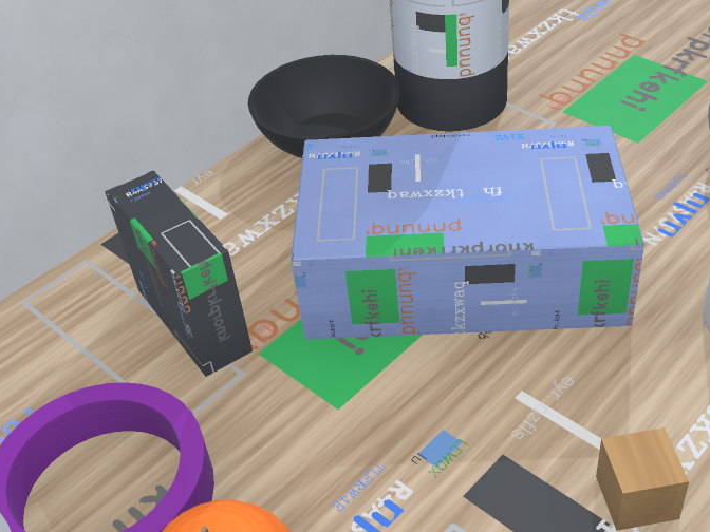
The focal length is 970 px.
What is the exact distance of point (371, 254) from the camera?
1.534 ft

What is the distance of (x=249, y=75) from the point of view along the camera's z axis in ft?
2.821

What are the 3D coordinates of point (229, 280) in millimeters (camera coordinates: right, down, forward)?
(-60, 7, 469)

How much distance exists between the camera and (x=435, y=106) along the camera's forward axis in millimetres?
624

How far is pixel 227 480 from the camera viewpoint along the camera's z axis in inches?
17.71

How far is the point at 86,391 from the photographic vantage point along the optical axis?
466 millimetres

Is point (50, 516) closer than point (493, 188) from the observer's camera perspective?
Yes

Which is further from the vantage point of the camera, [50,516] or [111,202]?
[111,202]

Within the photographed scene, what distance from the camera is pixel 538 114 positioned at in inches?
25.24

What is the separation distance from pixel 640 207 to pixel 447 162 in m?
0.130

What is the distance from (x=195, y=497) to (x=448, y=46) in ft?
1.038

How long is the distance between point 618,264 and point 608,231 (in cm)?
1.7

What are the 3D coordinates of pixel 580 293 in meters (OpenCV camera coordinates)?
(0.113, 0.014, 0.480)

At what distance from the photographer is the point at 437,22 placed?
1.911ft

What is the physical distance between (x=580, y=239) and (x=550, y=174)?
0.170ft

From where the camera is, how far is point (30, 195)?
74.6 cm

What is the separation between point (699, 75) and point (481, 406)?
1.081ft

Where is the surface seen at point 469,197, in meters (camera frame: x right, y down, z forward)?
(0.059, -0.035, 0.492)

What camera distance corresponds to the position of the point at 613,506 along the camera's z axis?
410 mm

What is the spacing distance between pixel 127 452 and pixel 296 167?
228 mm
